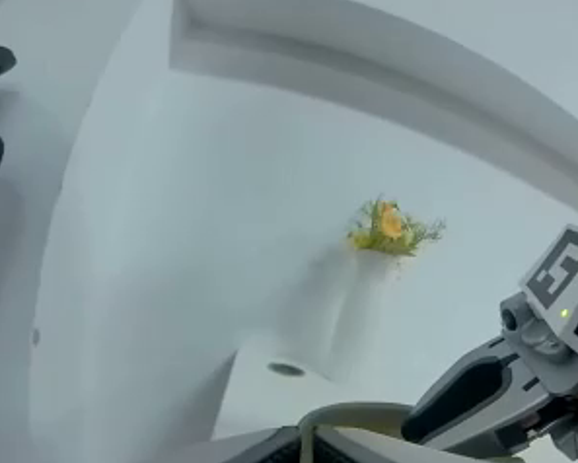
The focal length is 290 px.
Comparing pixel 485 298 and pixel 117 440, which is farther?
pixel 485 298

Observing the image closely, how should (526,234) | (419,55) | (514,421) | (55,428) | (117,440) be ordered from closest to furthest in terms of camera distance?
(514,421) → (55,428) → (117,440) → (419,55) → (526,234)

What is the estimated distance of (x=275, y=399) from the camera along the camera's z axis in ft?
1.150

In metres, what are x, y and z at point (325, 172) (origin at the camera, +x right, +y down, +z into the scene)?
(0.080, -0.131, 0.643)

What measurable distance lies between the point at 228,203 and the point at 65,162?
1.015ft

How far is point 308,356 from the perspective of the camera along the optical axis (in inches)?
22.78

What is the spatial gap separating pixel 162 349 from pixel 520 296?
1.990ft

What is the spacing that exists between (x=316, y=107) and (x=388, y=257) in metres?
0.389

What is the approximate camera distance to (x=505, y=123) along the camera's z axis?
0.724 meters

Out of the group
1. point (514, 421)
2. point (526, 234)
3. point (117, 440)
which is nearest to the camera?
point (514, 421)

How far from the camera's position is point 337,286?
0.609 meters

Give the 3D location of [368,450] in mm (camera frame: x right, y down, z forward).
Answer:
(24, 67, 73)

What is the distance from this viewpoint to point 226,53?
66.5cm

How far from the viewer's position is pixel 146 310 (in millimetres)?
561

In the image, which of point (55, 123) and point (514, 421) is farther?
point (55, 123)

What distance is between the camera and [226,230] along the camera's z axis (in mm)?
603

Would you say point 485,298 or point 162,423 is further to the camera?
point 485,298

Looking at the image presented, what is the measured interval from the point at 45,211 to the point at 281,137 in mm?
467

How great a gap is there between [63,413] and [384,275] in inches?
25.49

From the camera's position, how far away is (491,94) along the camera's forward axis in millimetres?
649

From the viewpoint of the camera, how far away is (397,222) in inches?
17.99

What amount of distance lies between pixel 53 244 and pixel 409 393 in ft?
2.519

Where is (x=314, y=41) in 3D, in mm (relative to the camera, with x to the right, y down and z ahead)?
(56, -470, 677)
